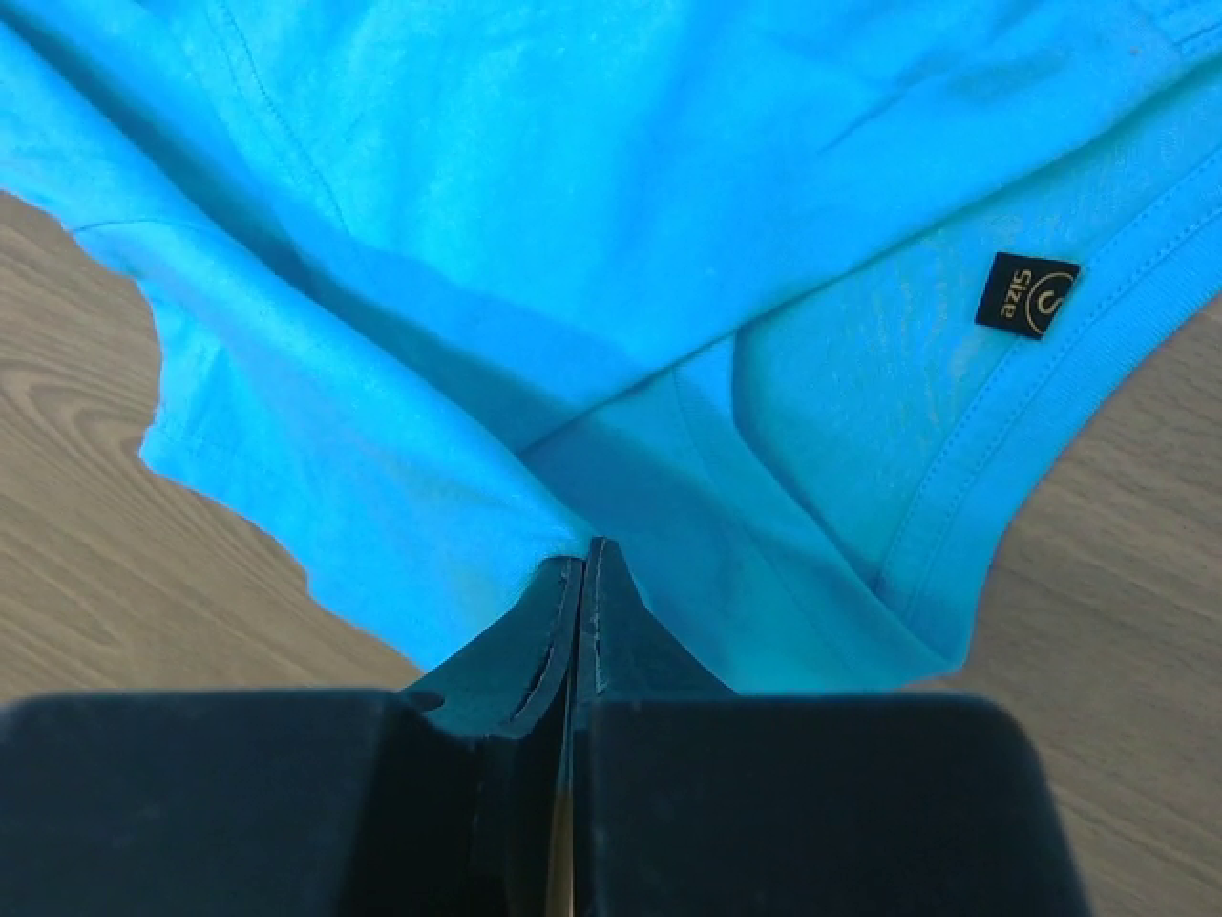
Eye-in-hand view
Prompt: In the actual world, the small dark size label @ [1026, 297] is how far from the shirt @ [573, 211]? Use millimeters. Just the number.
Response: 103

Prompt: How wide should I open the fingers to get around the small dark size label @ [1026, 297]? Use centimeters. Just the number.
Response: 1.5

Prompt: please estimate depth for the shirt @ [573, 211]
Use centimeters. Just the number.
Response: 18.2

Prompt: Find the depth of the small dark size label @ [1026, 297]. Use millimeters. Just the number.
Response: 157

